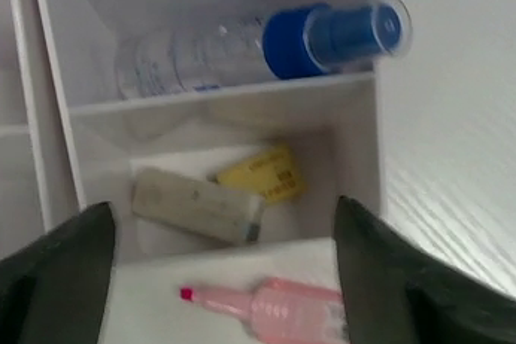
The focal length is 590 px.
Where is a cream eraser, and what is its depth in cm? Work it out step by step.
Position in the image: (209, 209)
Edge pixels: (134, 188), (260, 223)
Size in the image = √((260 − 134)² + (223 − 188)²) = 131 px
Actual size ≈ 5.5 cm
Depth = focal length × actual size ÷ size in the image = 590 × 5.5 ÷ 131 = 24.8 cm
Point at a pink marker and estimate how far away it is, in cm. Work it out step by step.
Position in the image: (290, 313)
Edge pixels: (262, 340), (272, 278)
Size in the image = √((272 − 262)² + (340 − 278)²) = 63 px
Actual size ≈ 2.5 cm
Depth = focal length × actual size ÷ size in the image = 590 × 2.5 ÷ 63 = 23.4 cm
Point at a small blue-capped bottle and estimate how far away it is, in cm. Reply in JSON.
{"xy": [309, 40], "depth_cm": 16.8}
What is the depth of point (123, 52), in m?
0.234
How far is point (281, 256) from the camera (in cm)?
25.3
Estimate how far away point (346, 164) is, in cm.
22.1
